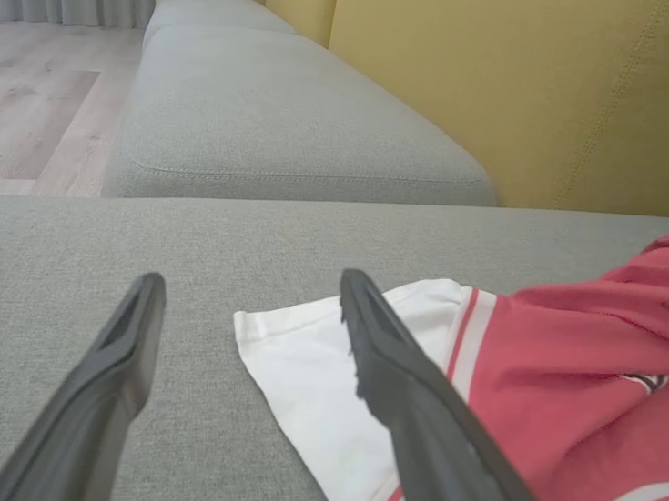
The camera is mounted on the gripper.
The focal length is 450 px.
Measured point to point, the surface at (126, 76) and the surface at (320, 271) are 2.17 meters apart.
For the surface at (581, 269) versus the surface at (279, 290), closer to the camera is the surface at (279, 290).
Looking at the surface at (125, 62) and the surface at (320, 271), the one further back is the surface at (125, 62).
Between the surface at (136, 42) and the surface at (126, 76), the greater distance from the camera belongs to the surface at (136, 42).
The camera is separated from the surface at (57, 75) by 1.87 meters.
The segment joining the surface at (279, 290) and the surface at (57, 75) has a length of 2.18 meters.
